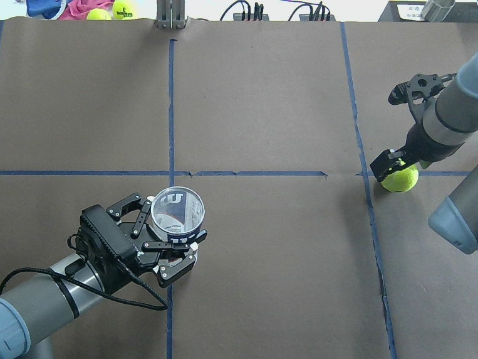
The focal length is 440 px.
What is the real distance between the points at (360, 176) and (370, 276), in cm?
21.0
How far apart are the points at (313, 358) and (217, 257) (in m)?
0.247
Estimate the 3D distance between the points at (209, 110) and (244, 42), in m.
0.208
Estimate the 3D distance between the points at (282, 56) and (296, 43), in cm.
5.0
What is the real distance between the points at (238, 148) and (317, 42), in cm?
34.5
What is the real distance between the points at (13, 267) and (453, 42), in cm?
109.6
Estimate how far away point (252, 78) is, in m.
0.983
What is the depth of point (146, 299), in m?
0.808
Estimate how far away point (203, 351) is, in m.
0.771
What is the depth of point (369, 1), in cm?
120.4
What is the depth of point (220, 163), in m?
0.901
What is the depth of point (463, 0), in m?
1.114
